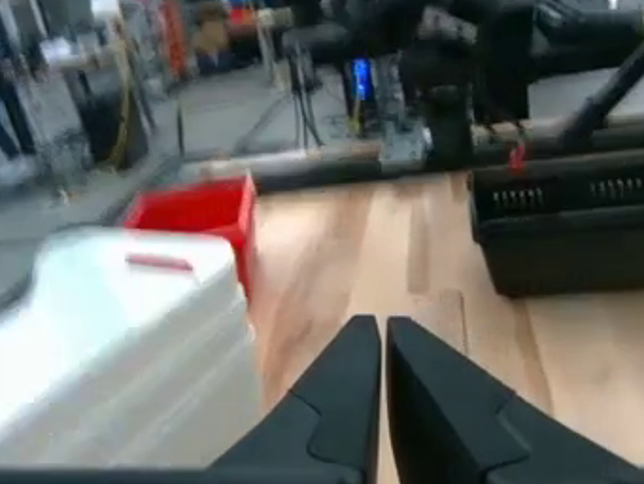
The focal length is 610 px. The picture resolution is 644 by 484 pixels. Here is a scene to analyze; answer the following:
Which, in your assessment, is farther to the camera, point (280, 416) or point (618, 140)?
point (618, 140)

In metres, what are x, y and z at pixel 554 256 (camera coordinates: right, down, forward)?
(0.156, 0.010, 0.409)

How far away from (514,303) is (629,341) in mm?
82

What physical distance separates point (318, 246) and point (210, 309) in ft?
0.96

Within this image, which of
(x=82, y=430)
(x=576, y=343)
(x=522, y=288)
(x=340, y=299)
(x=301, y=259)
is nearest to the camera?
(x=82, y=430)

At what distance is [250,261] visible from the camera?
529mm

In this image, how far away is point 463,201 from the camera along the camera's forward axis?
0.63m

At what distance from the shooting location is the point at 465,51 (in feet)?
2.09

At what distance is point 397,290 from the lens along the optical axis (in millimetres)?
482

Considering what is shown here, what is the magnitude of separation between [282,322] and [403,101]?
0.36 m

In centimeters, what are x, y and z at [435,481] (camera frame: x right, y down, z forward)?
(1.4, 2.9, 7.4)

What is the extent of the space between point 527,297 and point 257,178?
43.4cm

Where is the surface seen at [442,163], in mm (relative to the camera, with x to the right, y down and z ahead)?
(143, -93, 722)

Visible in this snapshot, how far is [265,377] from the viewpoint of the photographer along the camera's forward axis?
40.9cm

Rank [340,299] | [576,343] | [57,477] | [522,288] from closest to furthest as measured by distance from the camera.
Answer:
1. [57,477]
2. [576,343]
3. [522,288]
4. [340,299]

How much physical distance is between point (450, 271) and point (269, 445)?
0.45m

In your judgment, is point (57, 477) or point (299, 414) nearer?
point (57, 477)

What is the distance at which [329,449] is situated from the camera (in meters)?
0.06

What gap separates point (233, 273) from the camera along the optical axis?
309 millimetres

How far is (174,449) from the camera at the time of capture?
0.973ft

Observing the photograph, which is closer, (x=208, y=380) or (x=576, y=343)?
(x=208, y=380)

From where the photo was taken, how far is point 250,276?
1.710 feet

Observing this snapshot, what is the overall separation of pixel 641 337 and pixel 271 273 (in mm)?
304
